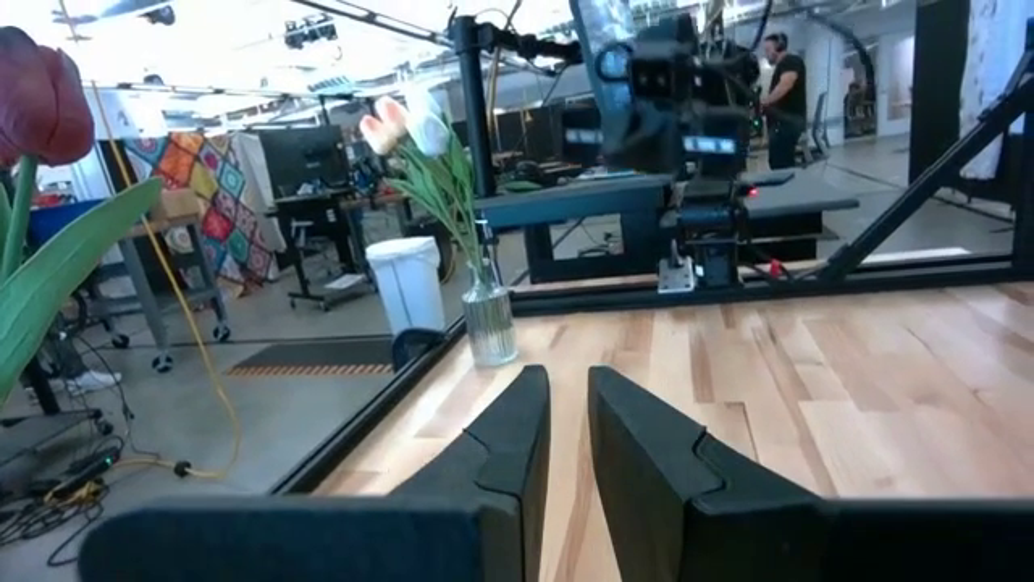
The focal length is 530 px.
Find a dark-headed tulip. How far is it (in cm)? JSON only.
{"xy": [44, 110], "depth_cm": 16.9}
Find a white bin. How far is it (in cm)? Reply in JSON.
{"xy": [404, 259], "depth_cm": 321.0}
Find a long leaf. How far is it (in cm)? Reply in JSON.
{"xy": [37, 290], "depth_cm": 16.7}
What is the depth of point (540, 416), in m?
0.080
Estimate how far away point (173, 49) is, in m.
4.927
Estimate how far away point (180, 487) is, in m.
2.082
